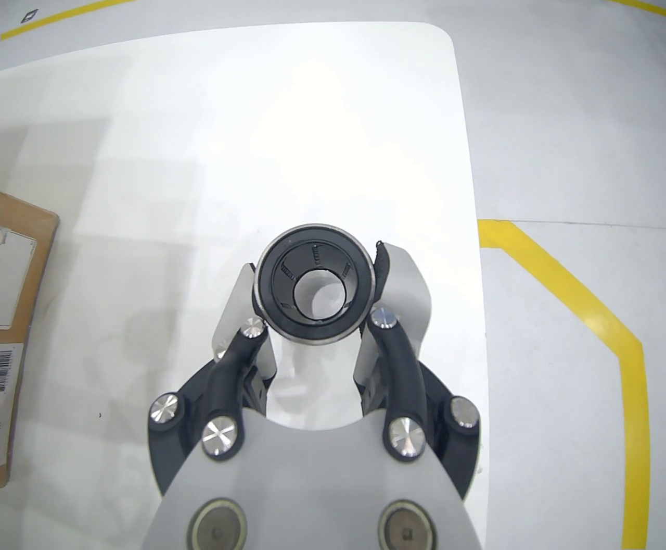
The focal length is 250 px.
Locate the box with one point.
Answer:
(22, 313)

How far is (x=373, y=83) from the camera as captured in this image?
0.217m

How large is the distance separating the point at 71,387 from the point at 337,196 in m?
0.256

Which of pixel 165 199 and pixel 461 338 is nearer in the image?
pixel 461 338

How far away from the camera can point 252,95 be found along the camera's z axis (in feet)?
0.726

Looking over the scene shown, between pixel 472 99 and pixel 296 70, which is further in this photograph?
pixel 472 99

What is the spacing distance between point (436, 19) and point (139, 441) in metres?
1.664

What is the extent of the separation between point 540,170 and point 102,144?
119.1 cm

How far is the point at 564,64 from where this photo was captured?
94.3 centimetres

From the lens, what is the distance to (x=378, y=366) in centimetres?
8.3

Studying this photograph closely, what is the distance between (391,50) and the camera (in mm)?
224

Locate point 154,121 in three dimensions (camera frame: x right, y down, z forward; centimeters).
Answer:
(-15.9, -13.4, 22.3)

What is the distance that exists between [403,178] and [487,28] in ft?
4.793

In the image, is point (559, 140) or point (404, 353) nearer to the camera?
point (404, 353)

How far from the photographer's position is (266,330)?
0.299ft

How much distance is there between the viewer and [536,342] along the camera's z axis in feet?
2.322

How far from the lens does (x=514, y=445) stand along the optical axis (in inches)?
25.35

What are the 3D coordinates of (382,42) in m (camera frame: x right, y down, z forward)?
(0.056, -0.214, 0.226)

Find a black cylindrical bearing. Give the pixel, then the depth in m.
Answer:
[315,286], 0.174 m
